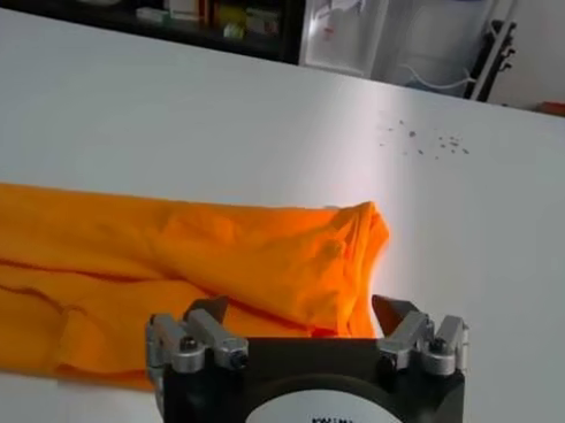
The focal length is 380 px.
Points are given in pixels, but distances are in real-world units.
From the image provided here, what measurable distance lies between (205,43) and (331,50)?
0.556 meters

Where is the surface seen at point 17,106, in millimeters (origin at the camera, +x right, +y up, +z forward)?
(-322, 128, 461)

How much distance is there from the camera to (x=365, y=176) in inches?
16.65

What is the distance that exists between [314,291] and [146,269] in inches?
5.28

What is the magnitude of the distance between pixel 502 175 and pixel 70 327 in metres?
0.467

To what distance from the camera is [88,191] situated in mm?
362

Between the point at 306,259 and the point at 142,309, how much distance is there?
133 millimetres

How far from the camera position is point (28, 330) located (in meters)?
0.255

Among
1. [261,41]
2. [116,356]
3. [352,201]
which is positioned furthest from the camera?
[261,41]

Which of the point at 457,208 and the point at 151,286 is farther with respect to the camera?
the point at 457,208

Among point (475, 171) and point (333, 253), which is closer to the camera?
point (333, 253)

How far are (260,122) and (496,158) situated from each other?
0.989ft

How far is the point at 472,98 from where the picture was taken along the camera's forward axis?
151.3cm

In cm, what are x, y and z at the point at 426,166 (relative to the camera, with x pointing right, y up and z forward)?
(17.0, 5.4, 45.0)

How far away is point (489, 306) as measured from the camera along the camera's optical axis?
0.307 m

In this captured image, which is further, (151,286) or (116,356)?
(151,286)

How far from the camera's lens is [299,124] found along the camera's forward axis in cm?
49.3

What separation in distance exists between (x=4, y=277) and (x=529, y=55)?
2.010 metres

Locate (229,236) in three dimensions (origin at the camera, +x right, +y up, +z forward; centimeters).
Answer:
(-4.6, -2.2, 33.5)

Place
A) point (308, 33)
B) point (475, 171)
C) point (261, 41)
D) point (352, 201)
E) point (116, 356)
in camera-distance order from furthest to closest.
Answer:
point (261, 41) → point (308, 33) → point (475, 171) → point (352, 201) → point (116, 356)

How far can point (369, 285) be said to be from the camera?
1.021 feet

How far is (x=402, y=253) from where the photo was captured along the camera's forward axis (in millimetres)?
341

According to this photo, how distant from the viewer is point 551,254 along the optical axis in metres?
0.359
